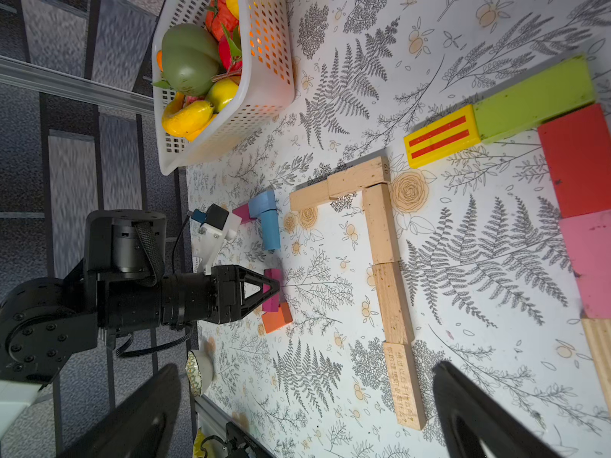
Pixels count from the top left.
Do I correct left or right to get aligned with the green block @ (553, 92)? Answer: Right, judging by the image.
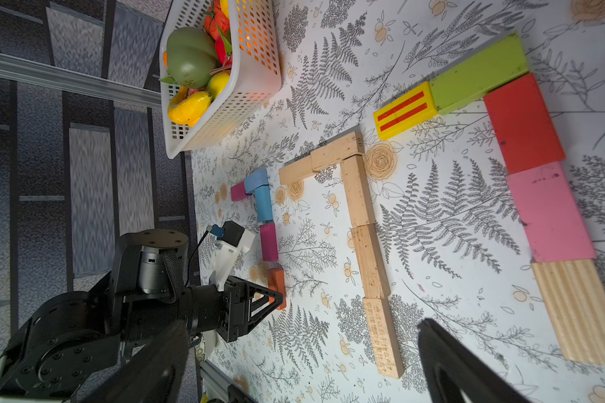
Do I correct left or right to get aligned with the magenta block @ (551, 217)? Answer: Right, judging by the image.
